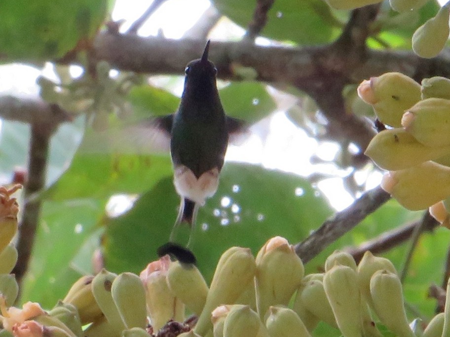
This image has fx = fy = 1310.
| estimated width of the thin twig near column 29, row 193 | 1.1 cm |
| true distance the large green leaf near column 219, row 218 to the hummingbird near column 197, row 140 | 5.4 cm |
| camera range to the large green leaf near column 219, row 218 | 82.2 cm |
